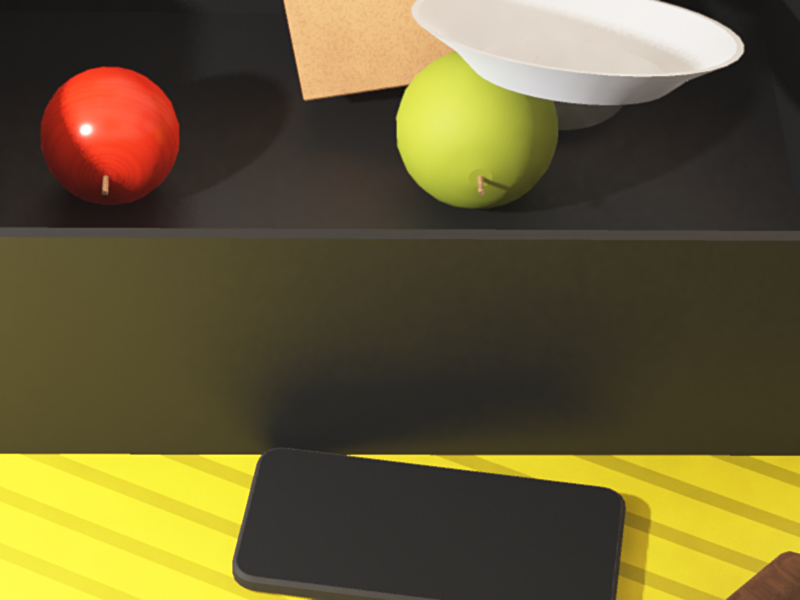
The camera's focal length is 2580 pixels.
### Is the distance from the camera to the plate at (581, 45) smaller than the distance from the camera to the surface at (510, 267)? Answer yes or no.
no

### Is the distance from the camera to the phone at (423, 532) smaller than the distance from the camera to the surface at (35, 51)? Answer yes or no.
yes

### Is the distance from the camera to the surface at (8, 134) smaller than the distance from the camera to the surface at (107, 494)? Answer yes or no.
no

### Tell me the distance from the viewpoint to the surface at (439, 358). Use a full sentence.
The distance from the camera to the surface at (439, 358) is 102.4 centimetres.

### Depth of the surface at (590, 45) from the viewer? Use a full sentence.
The photo places the surface at (590, 45) at a depth of 114.8 centimetres.

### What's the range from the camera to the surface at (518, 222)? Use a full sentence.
Measured from the camera, the surface at (518, 222) is 116.4 centimetres away.

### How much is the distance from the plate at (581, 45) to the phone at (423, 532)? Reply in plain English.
Straight-line distance, the plate at (581, 45) to the phone at (423, 532): 25.1 centimetres.

